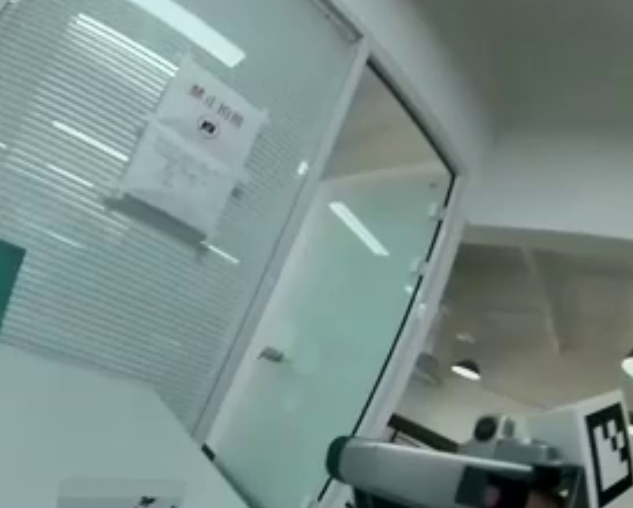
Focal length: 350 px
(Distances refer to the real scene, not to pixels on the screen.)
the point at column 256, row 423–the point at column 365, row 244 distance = 1.4 metres
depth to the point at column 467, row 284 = 5.1 metres
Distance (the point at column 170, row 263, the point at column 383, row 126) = 1.6 metres
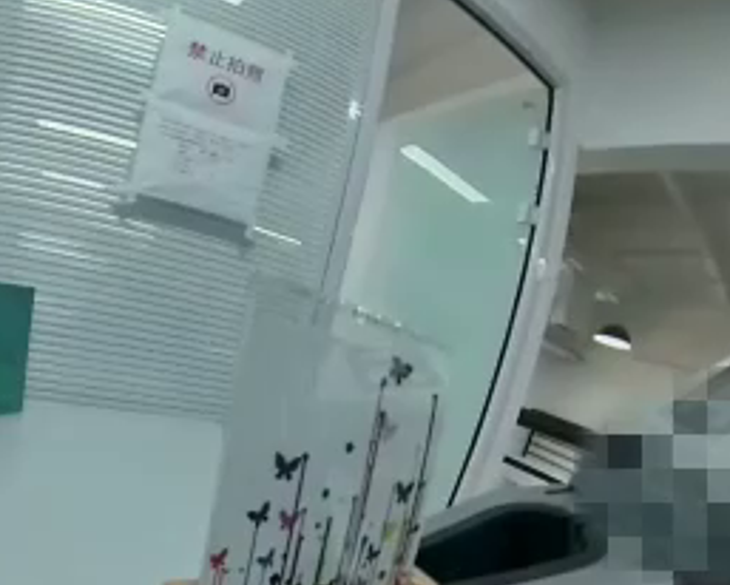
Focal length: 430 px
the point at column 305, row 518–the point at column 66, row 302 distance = 1.0 metres
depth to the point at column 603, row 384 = 5.2 metres
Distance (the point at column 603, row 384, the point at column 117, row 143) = 5.6 metres
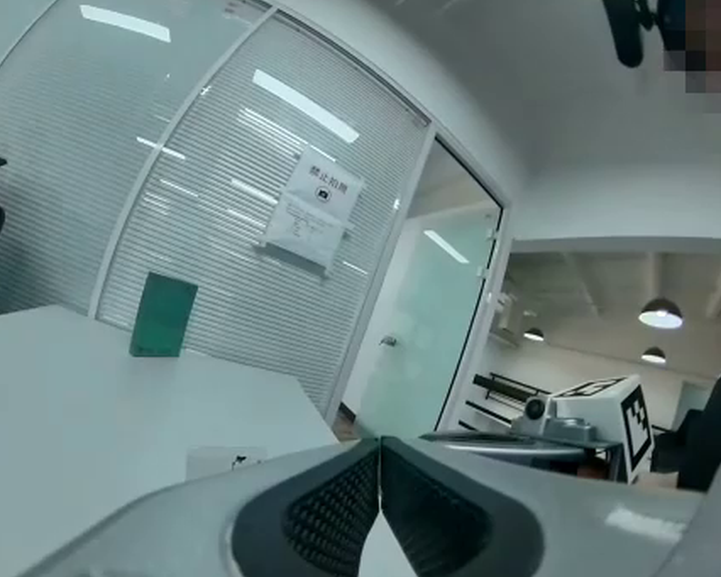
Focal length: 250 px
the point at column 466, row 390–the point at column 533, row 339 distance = 4.1 metres
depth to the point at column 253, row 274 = 1.0 metres
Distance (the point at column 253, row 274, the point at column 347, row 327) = 0.5 metres
